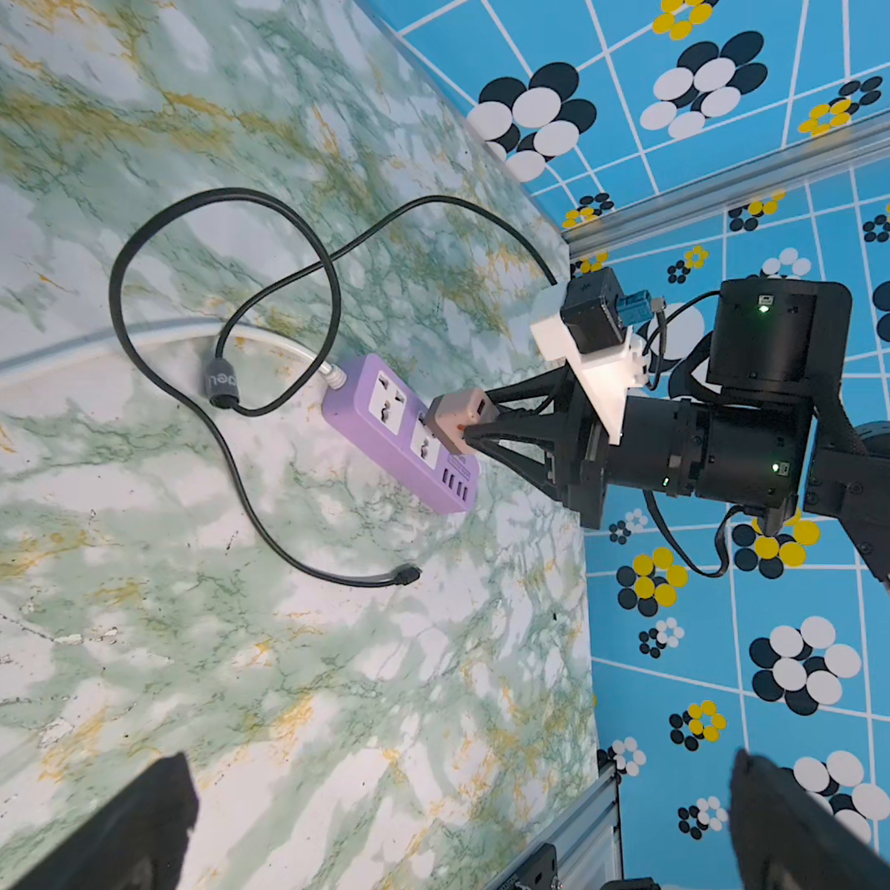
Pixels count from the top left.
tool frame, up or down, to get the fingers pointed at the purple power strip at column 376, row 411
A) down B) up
A
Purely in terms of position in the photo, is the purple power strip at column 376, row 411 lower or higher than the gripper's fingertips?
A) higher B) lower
A
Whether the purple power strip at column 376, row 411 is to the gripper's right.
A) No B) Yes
A
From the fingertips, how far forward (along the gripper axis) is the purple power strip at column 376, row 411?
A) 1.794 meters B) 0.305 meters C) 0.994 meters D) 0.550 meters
B
